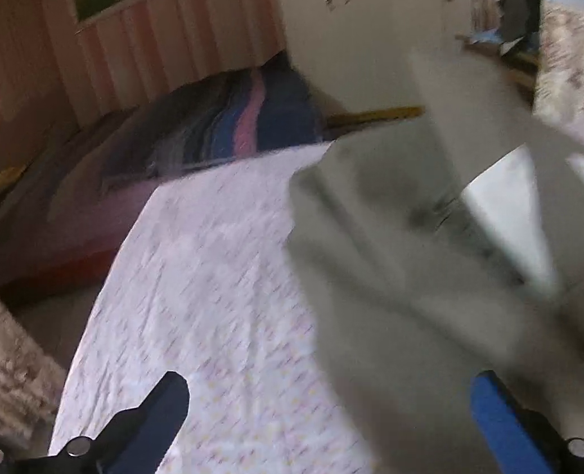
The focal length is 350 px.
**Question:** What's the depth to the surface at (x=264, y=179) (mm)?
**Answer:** approximately 453 mm

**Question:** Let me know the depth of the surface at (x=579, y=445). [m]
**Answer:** approximately 0.049 m

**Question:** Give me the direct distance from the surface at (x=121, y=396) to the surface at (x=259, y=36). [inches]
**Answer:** approximately 120.8 in

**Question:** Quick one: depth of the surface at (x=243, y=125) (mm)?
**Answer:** approximately 1314 mm

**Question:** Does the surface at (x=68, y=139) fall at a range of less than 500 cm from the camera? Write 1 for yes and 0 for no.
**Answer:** 1

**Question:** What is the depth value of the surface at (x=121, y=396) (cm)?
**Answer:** approximately 22.8 cm

